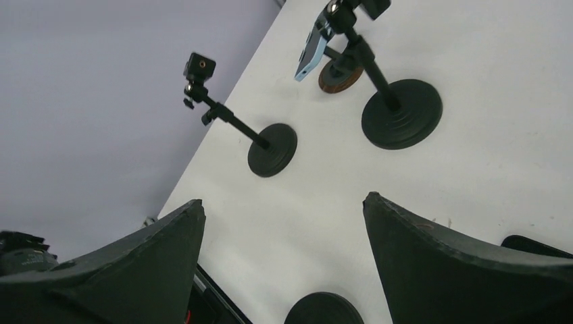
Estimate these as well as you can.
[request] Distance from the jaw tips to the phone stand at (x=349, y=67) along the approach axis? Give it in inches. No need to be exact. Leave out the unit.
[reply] 8
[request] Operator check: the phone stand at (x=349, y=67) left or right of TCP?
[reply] right
